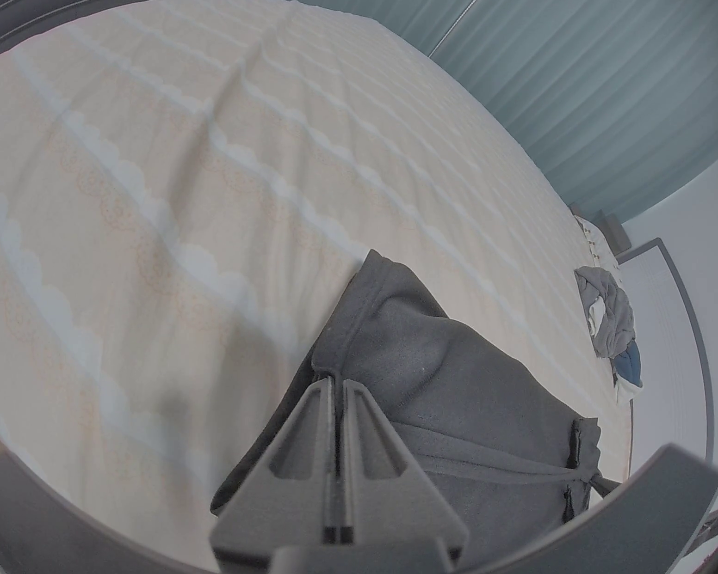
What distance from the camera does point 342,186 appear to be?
180 millimetres

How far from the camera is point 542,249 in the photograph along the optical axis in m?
0.41

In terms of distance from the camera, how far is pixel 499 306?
0.796 ft

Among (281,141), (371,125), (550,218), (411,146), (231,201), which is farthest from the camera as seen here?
(550,218)

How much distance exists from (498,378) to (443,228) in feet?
0.50

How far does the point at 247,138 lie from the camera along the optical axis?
146 millimetres

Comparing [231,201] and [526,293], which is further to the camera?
[526,293]

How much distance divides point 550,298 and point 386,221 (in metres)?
0.35

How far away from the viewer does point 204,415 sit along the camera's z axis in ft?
0.29

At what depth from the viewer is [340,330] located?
0.397 feet

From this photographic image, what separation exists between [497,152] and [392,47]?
17.73 inches

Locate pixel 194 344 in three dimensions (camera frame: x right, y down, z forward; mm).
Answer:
(-75, 28, 94)

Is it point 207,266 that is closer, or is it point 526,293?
point 207,266

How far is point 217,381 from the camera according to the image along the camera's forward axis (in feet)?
0.31

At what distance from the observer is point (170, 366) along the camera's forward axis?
0.09 meters

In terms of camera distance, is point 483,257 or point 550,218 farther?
point 550,218

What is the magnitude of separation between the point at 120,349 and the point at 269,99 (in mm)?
227

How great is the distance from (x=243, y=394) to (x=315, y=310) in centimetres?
5.9

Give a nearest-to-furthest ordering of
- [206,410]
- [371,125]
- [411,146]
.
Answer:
[206,410]
[371,125]
[411,146]

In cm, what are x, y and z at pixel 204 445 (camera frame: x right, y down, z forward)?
(-6.5, 7.2, 8.3)

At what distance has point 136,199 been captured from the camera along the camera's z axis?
0.09m

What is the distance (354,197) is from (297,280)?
0.290ft

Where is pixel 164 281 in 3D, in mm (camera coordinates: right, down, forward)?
(-93, -1, 93)
